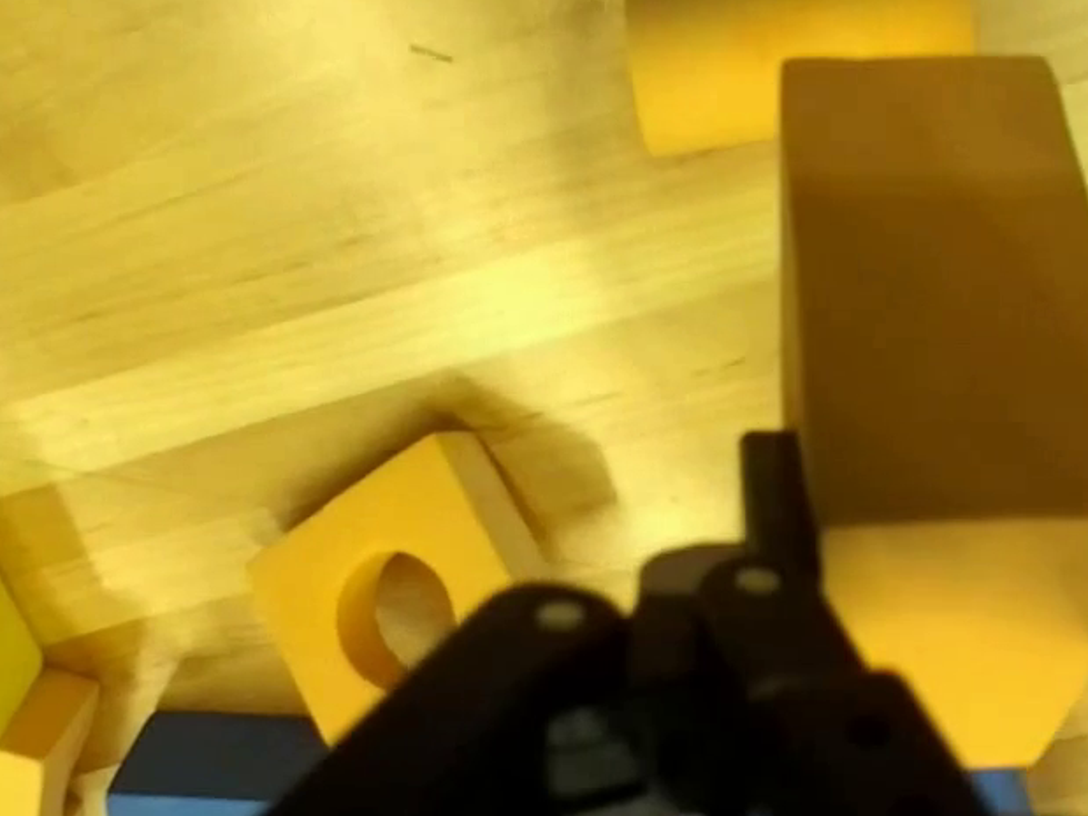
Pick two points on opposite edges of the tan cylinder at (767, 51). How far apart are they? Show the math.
Physical size ~ 7.5 cm
Edge pixels: (627, 79), (972, 12)
Size in the image = sqrt((972 - 627)**2 + (79 - 12)**2) = 351 px
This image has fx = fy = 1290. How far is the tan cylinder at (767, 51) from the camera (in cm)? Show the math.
Depth = focal length * physical size / size in the image = 1290 * 7.5 / 351 = 27.6 cm
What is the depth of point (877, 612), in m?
0.15
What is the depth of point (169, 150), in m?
0.33
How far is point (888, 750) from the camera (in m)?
0.09
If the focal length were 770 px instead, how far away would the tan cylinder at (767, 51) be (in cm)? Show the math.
Depth = focal length * physical size / size in the image = 770 * 7.5 / 351 = 16.5 cm
